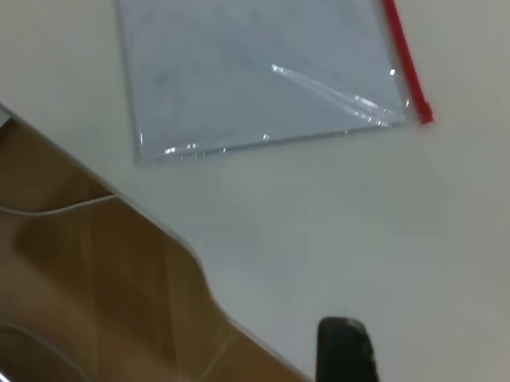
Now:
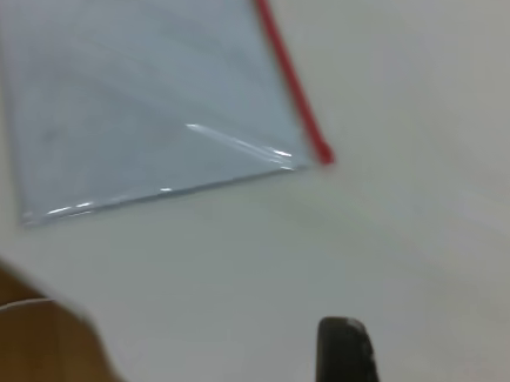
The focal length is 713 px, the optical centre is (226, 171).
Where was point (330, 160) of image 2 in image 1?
[429, 119]
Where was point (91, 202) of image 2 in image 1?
[199, 146]
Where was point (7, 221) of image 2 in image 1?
[125, 159]
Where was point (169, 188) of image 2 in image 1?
[271, 137]
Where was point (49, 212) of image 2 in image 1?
[163, 152]
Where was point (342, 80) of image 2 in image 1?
[448, 35]
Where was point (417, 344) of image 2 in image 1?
[491, 303]
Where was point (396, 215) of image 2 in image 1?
[486, 178]
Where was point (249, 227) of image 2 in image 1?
[342, 180]
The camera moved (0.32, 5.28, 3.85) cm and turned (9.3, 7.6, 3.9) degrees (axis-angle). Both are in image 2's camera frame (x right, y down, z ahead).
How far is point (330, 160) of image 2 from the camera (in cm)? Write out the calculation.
Same point in image 1: (429, 119)
Lens distortion: small
With the camera's turn undone = (429, 119) rotated by (-9.3, -7.6, -3.9) degrees = (330, 225)
Shift in y = 225 - 160 = 65 px
Pixels from centre = 225 - 171 = 54 px
Depth = (focal length × move down - pixels from centre × move ahead) / shift = (713 × 5.28 - 54 × 3.85) / 65 = (3764.64 - 207.9) / 65 = 3556.74 / 65 = 54.7 cm
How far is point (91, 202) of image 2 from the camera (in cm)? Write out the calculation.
Same point in image 1: (199, 146)
Lens distortion: small
With the camera's turn undone = (199, 146) rotated by (-9.3, -7.6, -3.9) degrees = (105, 268)
Shift in y = 268 - 202 = 66 px
Pixels from centre = 268 - 171 = 97 px
Depth = (focal length × move down - pixels from centre × move ahead) / shift = (713 × 5.28 - 97 × 3.85) / 66 = (3764.64 - 373.45) / 66 = 3391.19 / 66 = 51.4 cm
